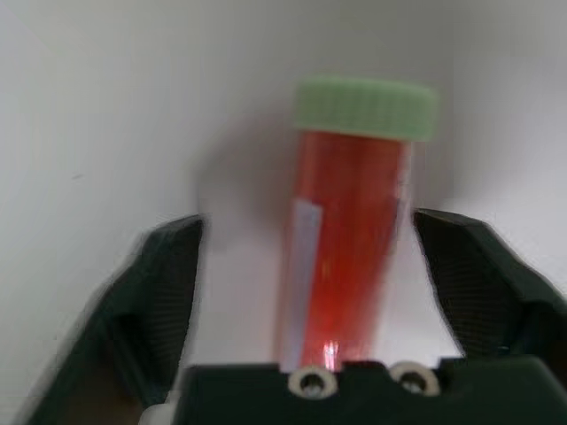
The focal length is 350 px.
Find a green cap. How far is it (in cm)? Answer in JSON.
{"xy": [357, 106], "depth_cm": 7.6}
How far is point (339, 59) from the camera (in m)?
0.098
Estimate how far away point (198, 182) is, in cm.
10.6
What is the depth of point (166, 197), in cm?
10.8
